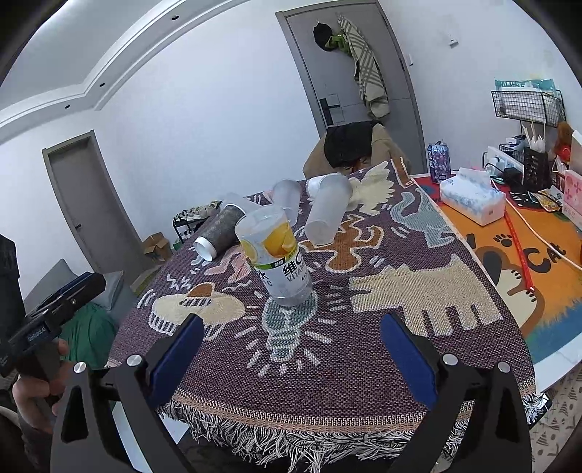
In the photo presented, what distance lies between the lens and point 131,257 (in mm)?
2396

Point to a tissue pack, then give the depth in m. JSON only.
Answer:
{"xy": [472, 200], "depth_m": 0.313}

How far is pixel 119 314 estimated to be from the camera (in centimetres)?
121.7

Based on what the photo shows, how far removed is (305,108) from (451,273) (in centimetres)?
180.0

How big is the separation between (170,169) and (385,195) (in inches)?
87.93

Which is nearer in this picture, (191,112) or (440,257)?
(440,257)

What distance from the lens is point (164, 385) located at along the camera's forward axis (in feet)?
0.21

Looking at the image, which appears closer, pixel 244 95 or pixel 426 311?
pixel 426 311

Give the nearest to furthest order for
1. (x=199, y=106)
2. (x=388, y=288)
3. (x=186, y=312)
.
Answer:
(x=388, y=288)
(x=186, y=312)
(x=199, y=106)

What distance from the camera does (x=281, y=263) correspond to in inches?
10.26

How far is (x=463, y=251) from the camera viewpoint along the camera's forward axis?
264mm

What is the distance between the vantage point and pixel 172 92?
1.55 metres

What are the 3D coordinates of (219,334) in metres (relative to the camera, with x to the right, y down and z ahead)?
(-0.106, 0.126, 0.301)

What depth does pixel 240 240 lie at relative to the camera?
0.827 feet

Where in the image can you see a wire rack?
(527, 106)

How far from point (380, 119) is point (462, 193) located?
5.112ft

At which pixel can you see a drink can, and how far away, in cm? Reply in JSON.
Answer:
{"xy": [438, 162], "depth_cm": 47.2}

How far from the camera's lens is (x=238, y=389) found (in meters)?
0.22

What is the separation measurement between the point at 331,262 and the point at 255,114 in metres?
1.79

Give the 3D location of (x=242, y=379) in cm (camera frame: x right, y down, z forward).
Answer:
(-5.7, 15.3, 22.7)
